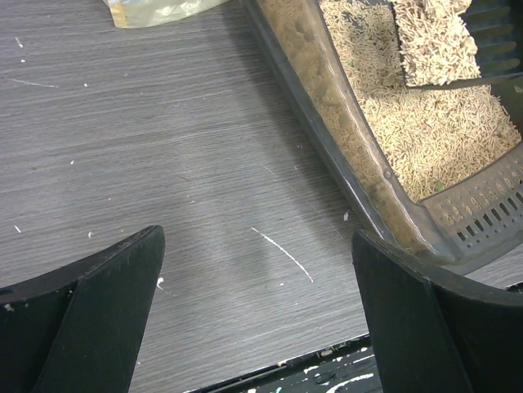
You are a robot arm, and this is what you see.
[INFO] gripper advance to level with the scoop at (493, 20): 24.7 cm.
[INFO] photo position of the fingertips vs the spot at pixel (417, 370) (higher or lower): Higher.
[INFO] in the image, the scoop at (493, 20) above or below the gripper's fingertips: Above.
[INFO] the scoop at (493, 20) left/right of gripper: Right.
